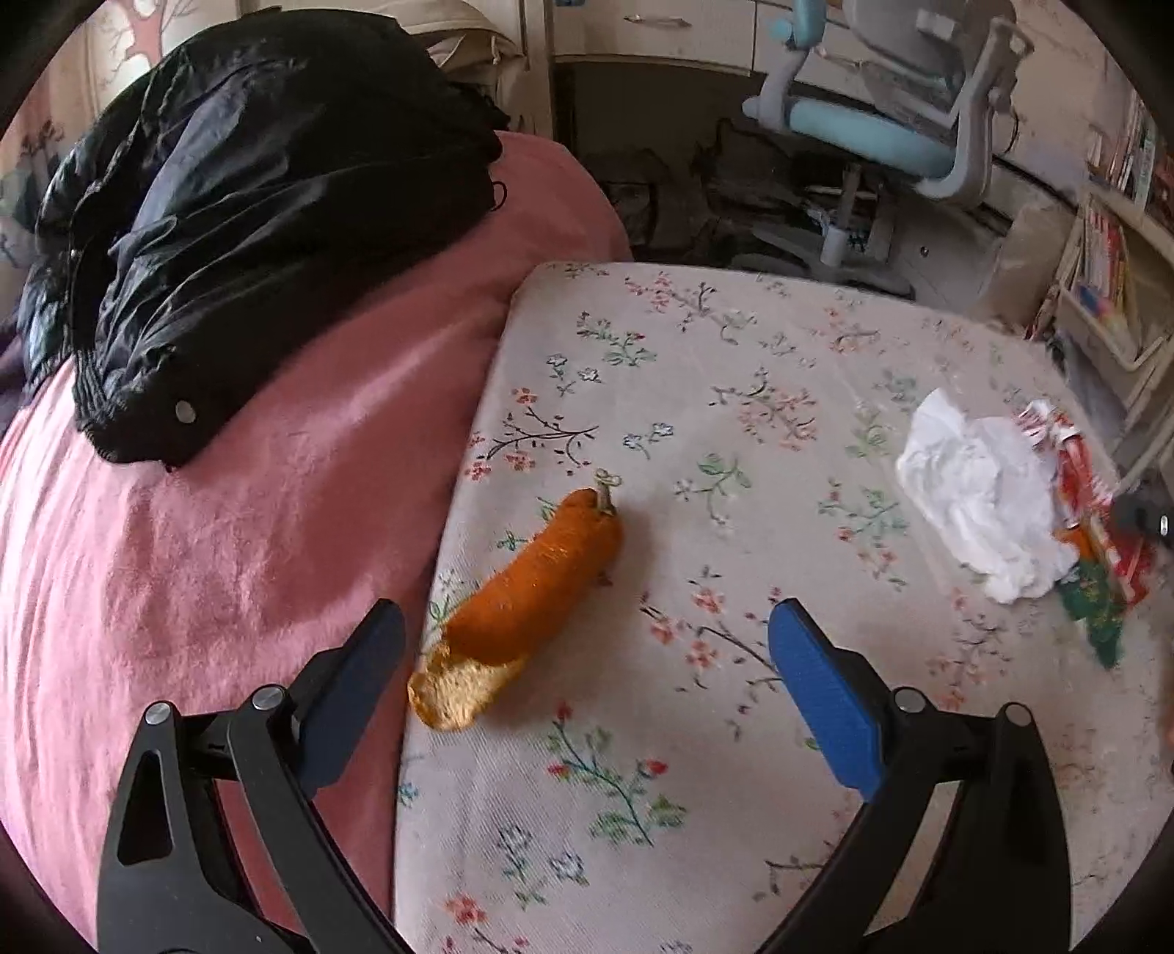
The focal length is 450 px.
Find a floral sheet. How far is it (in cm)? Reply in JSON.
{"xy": [734, 351], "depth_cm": 22.5}
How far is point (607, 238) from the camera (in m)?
0.461
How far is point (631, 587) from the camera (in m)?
0.150
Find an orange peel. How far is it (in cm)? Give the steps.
Position in the image: (529, 595)
Endpoints: (489, 579), (552, 639)
Size in pixels = sqrt((552 - 489)^2 + (639 - 579)^2) = 87 px
Physical size ≈ 2.6 cm
Depth = focal length * physical size / size in pixels = 450 * 2.6 / 87 = 13.4 cm
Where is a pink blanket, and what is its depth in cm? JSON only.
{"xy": [221, 513], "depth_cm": 12.1}
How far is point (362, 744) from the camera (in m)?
0.108
